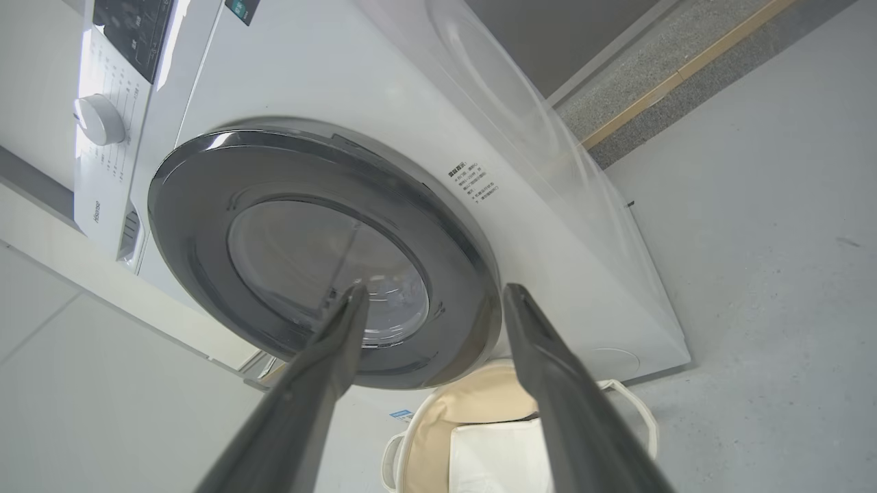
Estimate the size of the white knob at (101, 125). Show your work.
True size ≈ 5.4 cm
Edges: (92, 94), (107, 144)
Size in pixels = √((107 - 92)² + (144 - 94)²) = 52 px
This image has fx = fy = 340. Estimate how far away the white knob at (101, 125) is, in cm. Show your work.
Distance = focal length × true size / size in pixels = 340 × 5.4 / 52 = 35.3 cm
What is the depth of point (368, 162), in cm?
30.9
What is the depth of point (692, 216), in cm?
65.1
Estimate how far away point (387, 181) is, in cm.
31.6
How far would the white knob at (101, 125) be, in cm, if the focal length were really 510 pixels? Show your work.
Distance = focal length × true size / size in pixels = 510 × 5.4 / 52 = 53.0 cm
